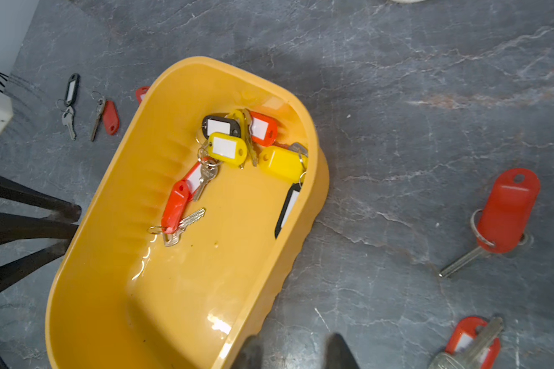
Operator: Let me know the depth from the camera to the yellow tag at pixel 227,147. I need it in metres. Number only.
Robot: 0.244
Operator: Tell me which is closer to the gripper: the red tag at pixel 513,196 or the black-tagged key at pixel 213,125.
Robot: red tag
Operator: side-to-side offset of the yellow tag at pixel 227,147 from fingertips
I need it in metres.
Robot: left: 0.059
